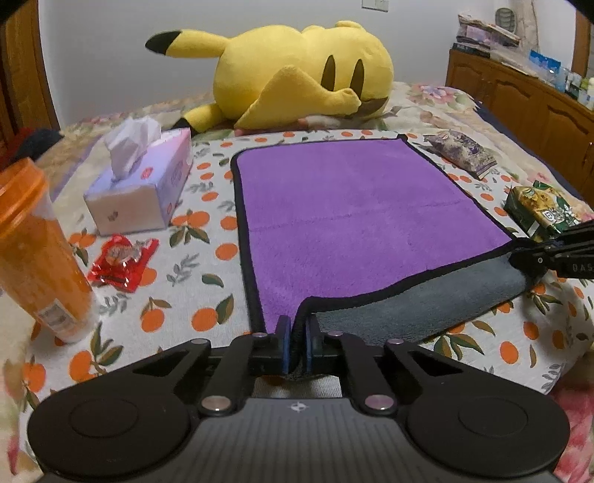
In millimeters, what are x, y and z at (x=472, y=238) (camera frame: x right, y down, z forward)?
(186, -21, 256)

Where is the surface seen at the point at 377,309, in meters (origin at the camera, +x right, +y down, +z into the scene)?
(0.055, 0.036, 0.188)

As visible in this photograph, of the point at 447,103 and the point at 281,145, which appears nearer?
the point at 281,145

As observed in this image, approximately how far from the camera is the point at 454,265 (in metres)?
0.22

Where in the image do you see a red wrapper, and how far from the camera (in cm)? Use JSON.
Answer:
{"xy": [122, 260], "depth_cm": 21.4}

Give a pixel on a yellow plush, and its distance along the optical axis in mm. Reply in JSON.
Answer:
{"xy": [297, 74], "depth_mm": 375}

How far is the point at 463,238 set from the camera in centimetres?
25.4

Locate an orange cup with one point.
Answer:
(33, 252)

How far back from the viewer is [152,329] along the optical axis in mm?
182

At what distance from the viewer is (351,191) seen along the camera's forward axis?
304 mm

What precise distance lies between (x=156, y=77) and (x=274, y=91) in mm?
1286

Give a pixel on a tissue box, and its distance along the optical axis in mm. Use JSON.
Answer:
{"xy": [144, 178], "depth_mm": 229}

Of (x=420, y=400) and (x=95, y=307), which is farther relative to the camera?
(x=95, y=307)

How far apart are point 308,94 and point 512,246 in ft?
1.26

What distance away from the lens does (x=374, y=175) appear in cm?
33.3

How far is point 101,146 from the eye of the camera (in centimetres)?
46.9

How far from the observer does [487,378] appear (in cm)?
6.1

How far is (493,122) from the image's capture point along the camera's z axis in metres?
0.69

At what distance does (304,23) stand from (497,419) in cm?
169.5

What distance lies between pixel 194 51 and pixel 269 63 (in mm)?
153

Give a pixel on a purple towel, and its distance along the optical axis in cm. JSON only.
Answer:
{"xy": [356, 208], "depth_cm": 28.3}

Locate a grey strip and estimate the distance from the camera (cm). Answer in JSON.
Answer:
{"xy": [427, 301], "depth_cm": 18.9}

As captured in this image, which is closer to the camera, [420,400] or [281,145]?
[420,400]
